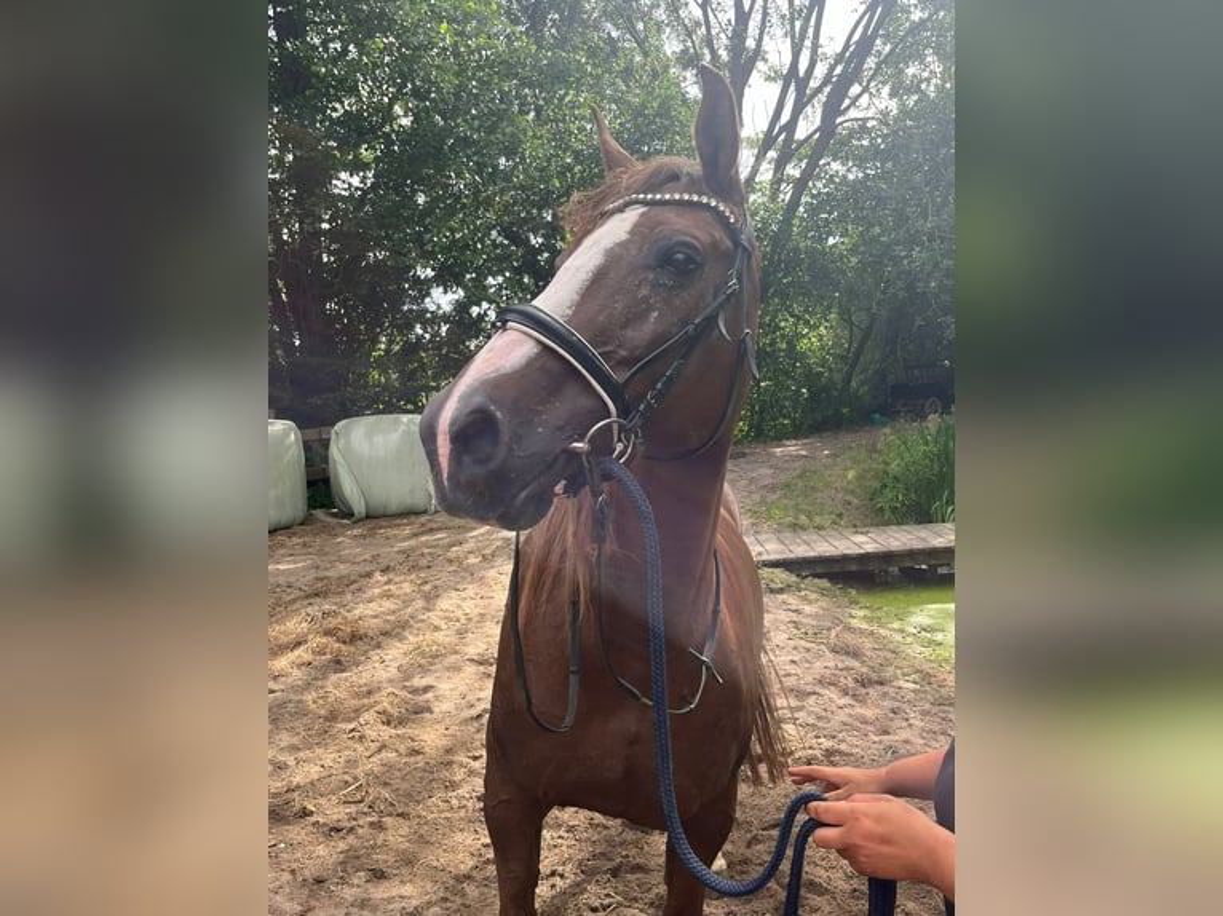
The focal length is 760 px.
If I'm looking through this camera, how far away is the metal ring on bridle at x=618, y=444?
917 mm
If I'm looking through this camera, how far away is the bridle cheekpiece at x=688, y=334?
963 mm
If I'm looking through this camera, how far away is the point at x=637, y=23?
1238 mm
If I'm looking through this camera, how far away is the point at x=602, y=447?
919 mm
